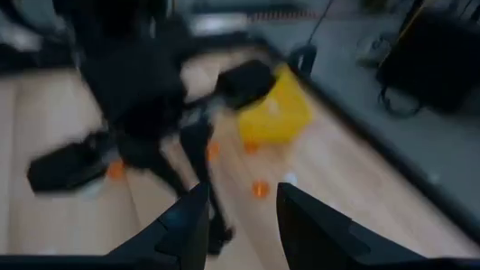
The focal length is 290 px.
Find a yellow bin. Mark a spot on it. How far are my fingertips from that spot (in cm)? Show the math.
Where the fingertips would meet: at (243, 193), depth ≈ 10.9 cm
Yellow bin: at (272, 121), depth ≈ 43.4 cm
Forward = object depth − fingertip depth = 43.4 − 10.9 = 32.5 cm
Right of the fingertips ≈ 7.4 cm
Down from the fingertips ≈ -5.2 cm
Total distance = √(forward² + right² + down²) = √(32.5² + 7.4² + (-5.2)²) = 33.7 cm
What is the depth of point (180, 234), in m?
0.067
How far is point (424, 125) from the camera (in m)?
1.982
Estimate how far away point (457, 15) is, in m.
1.914
